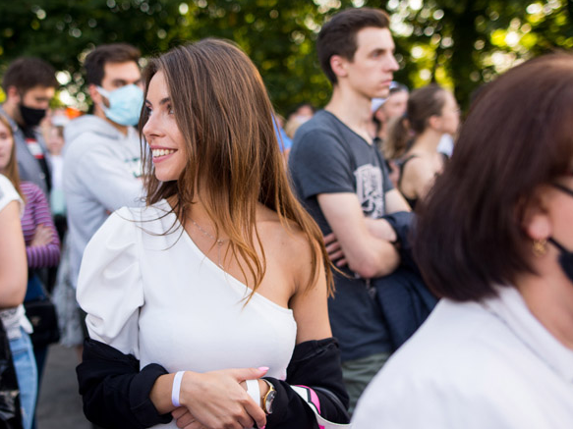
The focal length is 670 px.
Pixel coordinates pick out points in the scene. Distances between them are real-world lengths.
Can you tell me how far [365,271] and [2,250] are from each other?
1686mm

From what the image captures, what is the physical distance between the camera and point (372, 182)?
3.44 metres

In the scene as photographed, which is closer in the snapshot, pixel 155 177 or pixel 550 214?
pixel 550 214

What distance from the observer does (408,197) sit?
4.84m

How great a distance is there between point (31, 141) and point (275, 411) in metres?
3.75

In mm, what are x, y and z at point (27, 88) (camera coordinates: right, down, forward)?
(-2027, -982, 4986)

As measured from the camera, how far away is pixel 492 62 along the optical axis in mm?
14272

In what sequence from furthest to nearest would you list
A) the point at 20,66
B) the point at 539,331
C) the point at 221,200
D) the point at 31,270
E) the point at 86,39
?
the point at 86,39 > the point at 20,66 > the point at 31,270 > the point at 221,200 > the point at 539,331

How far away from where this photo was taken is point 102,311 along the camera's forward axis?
79.4 inches

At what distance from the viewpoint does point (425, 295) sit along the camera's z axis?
3287mm

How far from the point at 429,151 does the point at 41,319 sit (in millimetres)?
3103

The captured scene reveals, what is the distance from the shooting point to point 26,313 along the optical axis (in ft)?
12.1

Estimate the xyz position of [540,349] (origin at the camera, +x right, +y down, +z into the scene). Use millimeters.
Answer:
(473, 254, 1326)

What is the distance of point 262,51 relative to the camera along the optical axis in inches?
521

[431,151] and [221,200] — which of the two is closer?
[221,200]

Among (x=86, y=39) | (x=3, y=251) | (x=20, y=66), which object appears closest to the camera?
(x=3, y=251)

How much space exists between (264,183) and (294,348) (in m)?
0.56

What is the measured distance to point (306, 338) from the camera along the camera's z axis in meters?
2.22

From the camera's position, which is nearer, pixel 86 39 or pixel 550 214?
pixel 550 214

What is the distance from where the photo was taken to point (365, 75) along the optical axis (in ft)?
11.3

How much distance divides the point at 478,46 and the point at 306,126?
37.9 feet

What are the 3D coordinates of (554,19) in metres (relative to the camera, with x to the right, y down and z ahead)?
(4.83, -3.56, 12.49)

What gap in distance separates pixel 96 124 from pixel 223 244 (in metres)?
2.22
